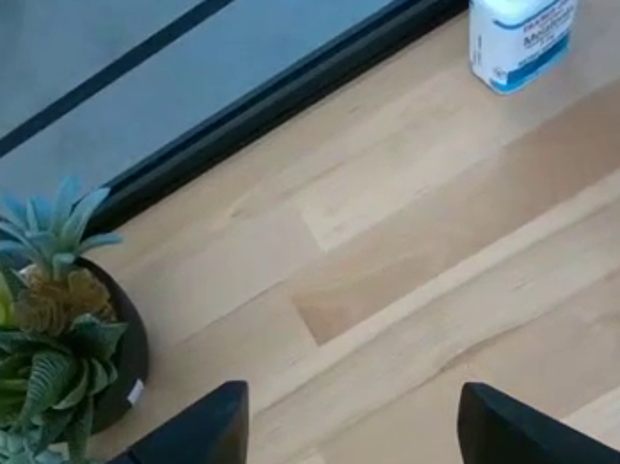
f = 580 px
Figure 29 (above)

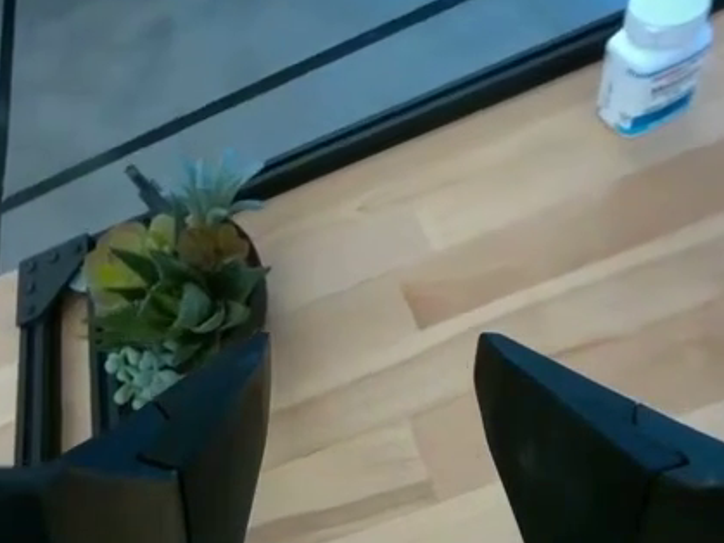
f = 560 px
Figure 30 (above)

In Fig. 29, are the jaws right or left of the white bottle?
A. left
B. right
A
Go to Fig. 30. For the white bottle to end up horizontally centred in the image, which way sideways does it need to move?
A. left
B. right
A
